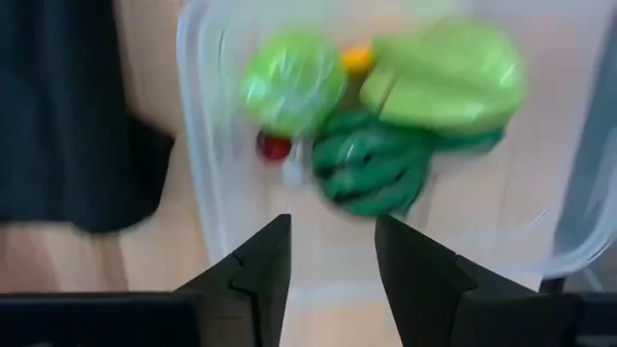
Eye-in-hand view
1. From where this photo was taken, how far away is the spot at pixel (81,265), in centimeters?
21.1 centimeters.
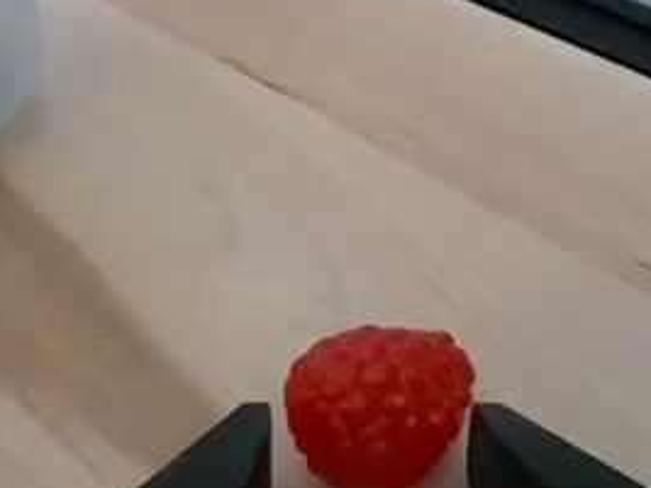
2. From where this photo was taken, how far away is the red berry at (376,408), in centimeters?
10.2 centimeters.
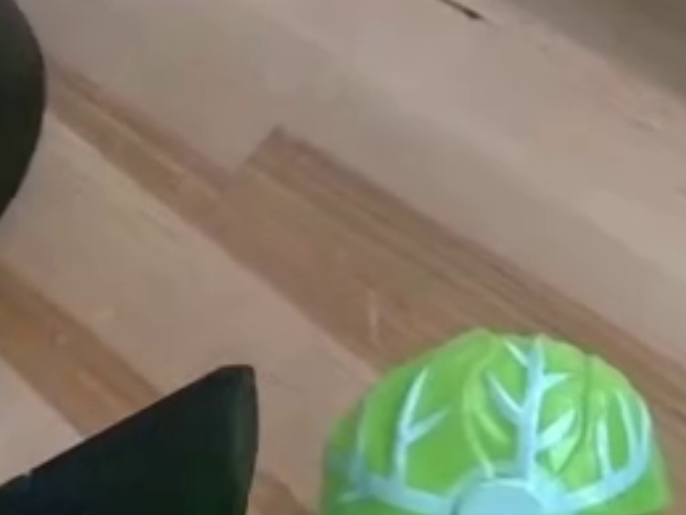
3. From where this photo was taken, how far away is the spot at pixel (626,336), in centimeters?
14.3 centimeters.
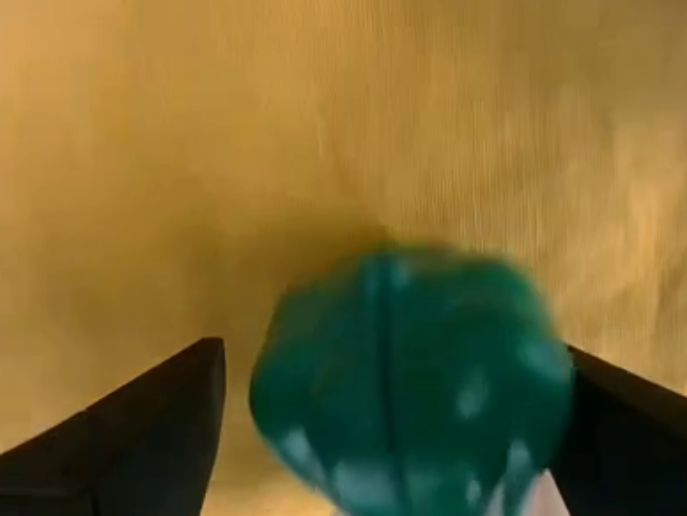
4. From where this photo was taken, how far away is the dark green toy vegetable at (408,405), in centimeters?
7.7 centimeters.
